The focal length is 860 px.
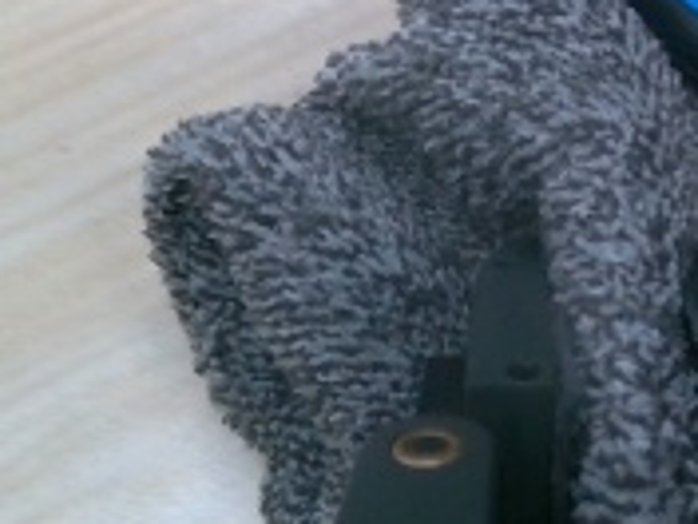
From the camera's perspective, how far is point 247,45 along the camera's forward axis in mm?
151

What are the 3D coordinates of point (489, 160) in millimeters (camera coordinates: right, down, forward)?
(15, -10, 87)

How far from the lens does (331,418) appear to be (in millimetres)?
89

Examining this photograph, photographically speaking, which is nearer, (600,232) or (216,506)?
(600,232)

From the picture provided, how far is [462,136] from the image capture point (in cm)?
8.8

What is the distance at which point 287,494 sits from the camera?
0.103 m

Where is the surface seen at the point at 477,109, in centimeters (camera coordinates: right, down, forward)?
(1.3, -1.6, 8.7)

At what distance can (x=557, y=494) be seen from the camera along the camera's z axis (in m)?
0.072

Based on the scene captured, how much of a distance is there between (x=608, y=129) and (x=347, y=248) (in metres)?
0.029

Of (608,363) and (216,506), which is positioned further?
(216,506)

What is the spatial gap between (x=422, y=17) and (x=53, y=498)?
0.268 feet

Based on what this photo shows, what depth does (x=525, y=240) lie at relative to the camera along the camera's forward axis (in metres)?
0.089

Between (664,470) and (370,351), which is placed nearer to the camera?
(664,470)

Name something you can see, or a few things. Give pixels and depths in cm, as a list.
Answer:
- grey knitted cloth (477, 156): 8.8 cm

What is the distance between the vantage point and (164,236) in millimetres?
100

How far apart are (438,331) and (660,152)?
3.0cm

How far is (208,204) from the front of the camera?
0.094m

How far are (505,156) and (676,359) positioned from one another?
2.7 cm
